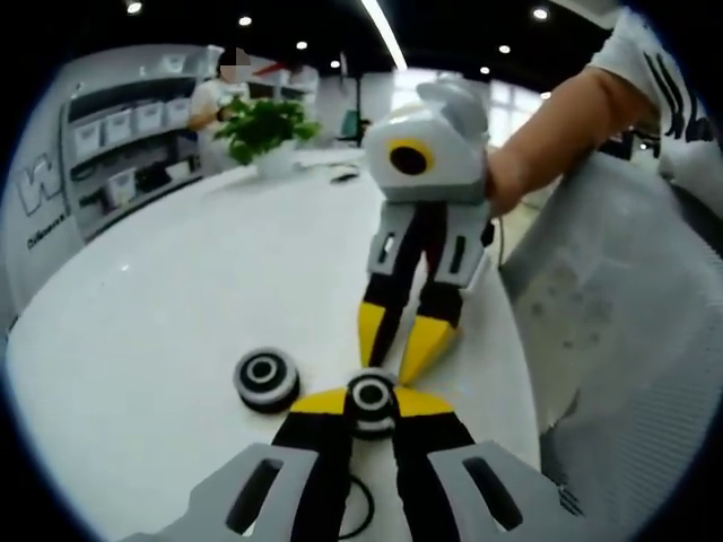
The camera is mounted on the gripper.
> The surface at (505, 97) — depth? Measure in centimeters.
334.3 centimeters
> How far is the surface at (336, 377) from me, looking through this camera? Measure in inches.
5.9 inches
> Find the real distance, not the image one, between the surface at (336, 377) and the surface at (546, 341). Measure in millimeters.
203 millimeters
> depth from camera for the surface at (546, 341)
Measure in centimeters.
18.5 centimeters
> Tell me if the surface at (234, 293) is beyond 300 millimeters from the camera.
Nope
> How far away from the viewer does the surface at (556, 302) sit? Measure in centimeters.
19.3 centimeters
